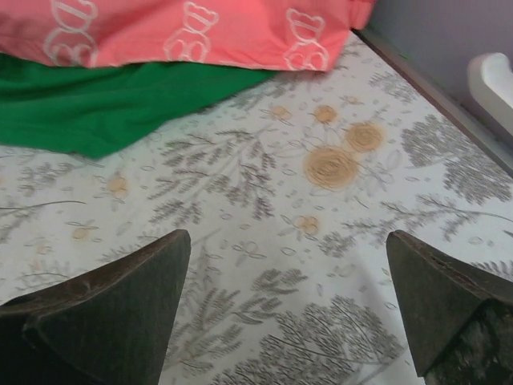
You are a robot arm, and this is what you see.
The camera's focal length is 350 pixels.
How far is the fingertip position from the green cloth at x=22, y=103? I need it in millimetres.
243
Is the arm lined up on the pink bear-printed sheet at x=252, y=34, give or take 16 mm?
no
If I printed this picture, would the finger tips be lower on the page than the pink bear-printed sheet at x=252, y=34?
yes
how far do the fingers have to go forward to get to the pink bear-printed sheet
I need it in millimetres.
229
